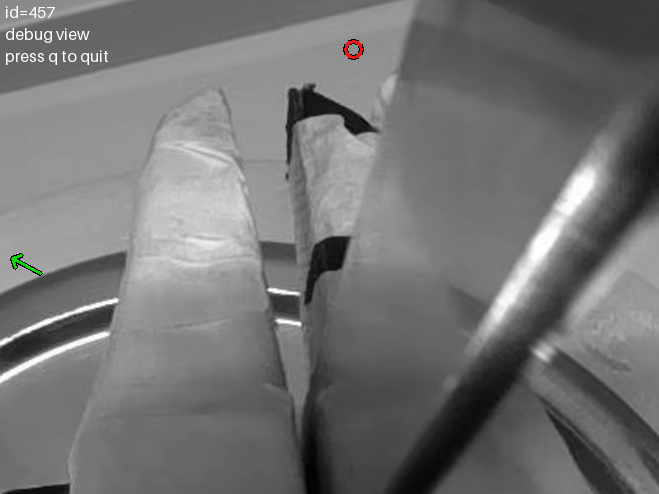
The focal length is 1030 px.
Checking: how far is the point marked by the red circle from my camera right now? The camera is 283 millimeters from the point marked by the red circle.
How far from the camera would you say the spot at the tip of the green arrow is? Close to 250 millimeters.
